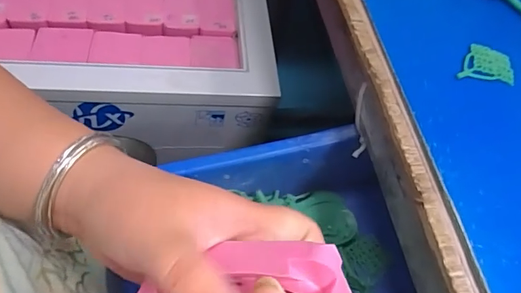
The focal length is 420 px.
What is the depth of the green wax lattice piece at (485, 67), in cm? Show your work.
Edges: (456, 74), (514, 82)
True size ≈ 3.9 cm
Size in the image = √((514 − 456)² + (82 − 74)²) = 59 px
Distance = focal length × true size / size in the image = 420 × 3.9 / 59 = 27.8 cm
